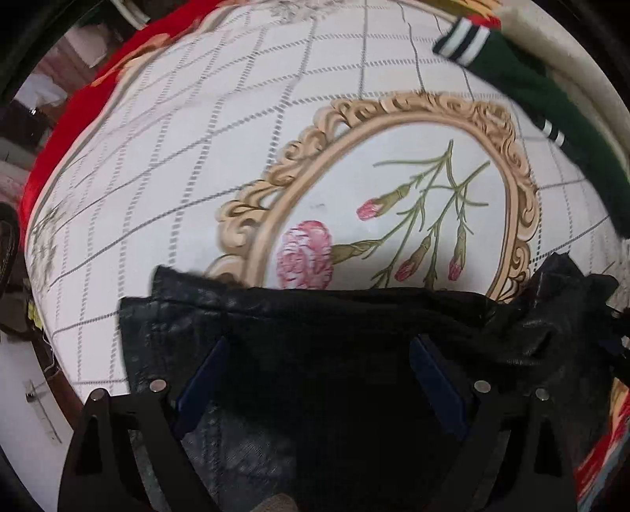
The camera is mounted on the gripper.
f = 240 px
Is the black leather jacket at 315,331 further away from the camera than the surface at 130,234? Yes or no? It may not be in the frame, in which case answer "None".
No.

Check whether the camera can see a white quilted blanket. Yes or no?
Yes.

